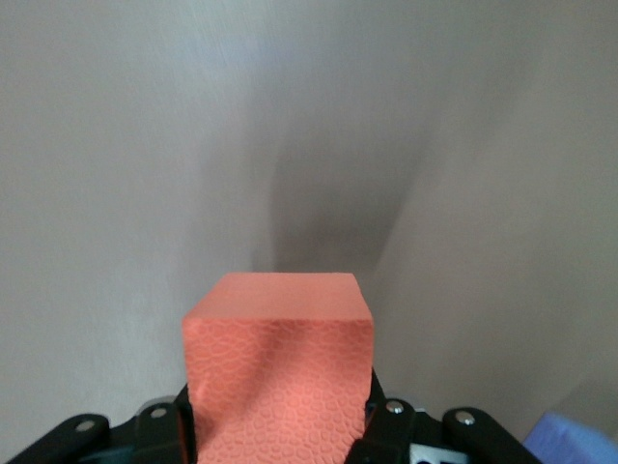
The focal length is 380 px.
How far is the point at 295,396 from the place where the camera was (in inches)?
4.50

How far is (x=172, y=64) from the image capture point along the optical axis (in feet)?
0.619

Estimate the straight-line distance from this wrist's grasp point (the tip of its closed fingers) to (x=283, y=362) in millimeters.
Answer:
55

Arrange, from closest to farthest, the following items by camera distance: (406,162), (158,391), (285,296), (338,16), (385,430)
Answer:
(385,430), (285,296), (338,16), (406,162), (158,391)

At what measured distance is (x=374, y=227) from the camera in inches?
8.90

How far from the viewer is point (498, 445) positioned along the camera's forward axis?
0.094 m

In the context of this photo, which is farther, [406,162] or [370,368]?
[406,162]

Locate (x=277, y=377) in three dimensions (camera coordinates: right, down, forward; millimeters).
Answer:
(-10, 44, 113)

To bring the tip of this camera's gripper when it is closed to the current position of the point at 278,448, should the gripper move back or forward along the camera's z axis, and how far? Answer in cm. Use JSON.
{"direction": "back", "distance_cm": 4.8}

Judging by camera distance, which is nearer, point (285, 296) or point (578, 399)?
point (285, 296)

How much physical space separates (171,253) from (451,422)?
171 mm

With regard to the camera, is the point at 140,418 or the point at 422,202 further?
the point at 422,202

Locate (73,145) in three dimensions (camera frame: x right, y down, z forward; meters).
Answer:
(-0.125, -0.046, 0.194)

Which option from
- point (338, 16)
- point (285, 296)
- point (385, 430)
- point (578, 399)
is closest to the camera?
point (385, 430)

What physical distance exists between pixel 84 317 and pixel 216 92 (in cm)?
15.4

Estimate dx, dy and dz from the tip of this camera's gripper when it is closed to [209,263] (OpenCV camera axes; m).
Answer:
(-0.050, -0.042, 0.057)

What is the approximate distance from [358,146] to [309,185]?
1.39 inches

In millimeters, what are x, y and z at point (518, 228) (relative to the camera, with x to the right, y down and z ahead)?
(132, -3, 237)

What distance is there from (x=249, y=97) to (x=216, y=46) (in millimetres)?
29

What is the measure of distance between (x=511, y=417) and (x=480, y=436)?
229mm

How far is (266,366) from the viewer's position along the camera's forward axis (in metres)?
0.113

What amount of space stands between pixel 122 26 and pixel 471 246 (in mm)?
231

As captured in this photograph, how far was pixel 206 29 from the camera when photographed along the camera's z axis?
0.610ft

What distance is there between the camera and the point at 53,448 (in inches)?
3.75

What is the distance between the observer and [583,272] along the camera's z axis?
0.251 metres

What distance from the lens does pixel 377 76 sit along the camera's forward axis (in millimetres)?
201

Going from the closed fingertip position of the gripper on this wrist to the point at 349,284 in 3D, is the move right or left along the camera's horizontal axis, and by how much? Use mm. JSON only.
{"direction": "right", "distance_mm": 26}
